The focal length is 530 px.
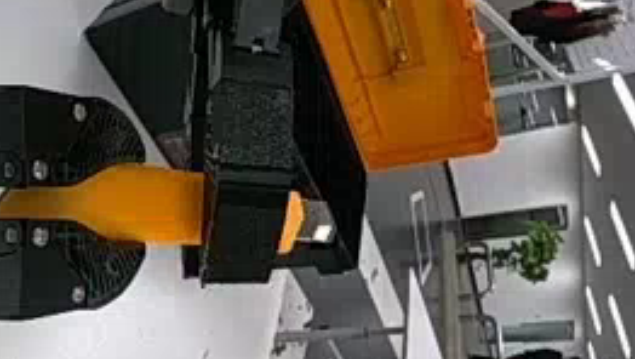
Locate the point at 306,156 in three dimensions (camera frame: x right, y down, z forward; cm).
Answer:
(-1.5, -3.1, 71.7)

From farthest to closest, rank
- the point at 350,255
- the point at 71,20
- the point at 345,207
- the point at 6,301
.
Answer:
1. the point at 345,207
2. the point at 350,255
3. the point at 71,20
4. the point at 6,301

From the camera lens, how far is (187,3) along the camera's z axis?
0.781 ft

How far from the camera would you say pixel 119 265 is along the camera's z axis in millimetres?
199

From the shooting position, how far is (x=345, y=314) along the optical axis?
357.6 cm

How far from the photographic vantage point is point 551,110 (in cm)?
888.2

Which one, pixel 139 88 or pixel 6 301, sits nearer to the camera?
pixel 6 301

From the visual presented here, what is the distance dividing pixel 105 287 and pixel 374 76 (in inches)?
21.33

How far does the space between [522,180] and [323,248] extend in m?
9.703

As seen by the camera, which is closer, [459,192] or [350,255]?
[350,255]

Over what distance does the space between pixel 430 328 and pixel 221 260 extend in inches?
71.15

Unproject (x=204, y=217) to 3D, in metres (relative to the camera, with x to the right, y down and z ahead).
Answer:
(-0.044, 0.015, 0.204)

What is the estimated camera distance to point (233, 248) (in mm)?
198

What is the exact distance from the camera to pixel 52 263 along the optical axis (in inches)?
6.81

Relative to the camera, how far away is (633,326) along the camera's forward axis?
7680 mm

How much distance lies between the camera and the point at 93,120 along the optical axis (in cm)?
18.6

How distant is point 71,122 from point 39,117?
0.012 metres

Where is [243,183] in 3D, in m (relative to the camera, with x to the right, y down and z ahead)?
(-0.026, 0.001, 0.187)

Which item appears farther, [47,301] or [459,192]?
[459,192]

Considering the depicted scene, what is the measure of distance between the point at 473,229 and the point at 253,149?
33.882 ft

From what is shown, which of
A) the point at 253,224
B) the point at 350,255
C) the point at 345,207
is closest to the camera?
the point at 253,224

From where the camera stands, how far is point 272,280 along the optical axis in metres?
0.719

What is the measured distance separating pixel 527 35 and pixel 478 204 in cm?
919.8
